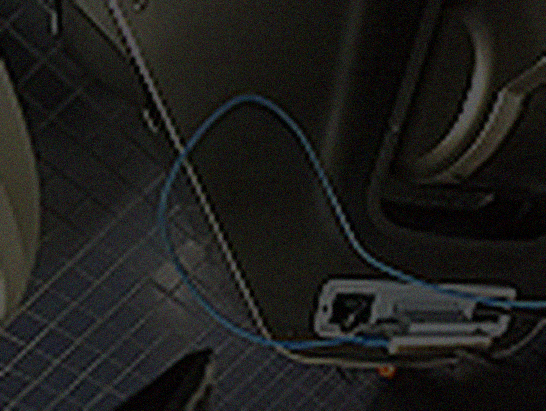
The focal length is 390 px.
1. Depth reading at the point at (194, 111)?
26.5 cm
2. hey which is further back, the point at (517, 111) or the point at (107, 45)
the point at (107, 45)
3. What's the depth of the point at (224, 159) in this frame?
28.0 cm
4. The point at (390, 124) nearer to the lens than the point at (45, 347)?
yep
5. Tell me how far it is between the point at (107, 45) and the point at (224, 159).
11.3 cm
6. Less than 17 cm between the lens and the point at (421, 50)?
nope
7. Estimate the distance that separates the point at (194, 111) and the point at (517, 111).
19.8 cm
